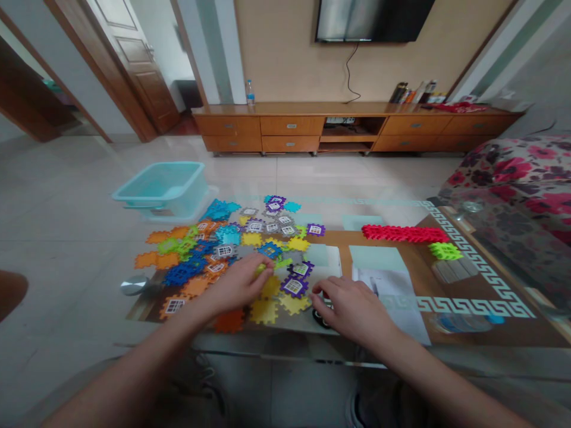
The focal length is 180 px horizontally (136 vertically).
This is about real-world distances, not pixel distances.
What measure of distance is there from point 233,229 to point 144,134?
7.973 ft

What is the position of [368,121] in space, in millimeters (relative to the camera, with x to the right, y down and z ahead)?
(812, -1195, 1827)

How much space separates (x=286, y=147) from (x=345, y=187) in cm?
72.5

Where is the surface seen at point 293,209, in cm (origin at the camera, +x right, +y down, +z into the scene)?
(2.5, -1.9, 59.5)

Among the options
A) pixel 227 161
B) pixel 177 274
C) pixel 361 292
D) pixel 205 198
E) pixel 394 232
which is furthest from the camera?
pixel 227 161

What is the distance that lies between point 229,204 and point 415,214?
4.180ft

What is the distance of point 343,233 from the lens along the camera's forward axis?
1114 mm

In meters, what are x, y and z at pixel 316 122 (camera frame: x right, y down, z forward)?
(0.244, -0.964, 1.478)

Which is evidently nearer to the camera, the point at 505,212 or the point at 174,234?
the point at 174,234

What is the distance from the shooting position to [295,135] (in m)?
1.550

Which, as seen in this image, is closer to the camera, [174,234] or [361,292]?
[361,292]

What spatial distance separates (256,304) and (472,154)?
53.05 inches

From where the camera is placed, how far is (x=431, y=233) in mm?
508

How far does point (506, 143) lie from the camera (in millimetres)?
839

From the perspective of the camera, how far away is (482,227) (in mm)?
964

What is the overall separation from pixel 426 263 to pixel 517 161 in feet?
2.207

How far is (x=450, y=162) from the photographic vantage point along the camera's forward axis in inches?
72.59

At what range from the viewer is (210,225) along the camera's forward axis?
524mm

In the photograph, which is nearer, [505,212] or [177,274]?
[177,274]

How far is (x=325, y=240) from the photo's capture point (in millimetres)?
1000

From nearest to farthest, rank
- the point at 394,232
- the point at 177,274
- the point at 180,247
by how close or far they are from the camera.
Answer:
the point at 177,274
the point at 180,247
the point at 394,232

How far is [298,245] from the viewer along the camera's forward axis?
475mm

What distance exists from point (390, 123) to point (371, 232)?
4.930 ft
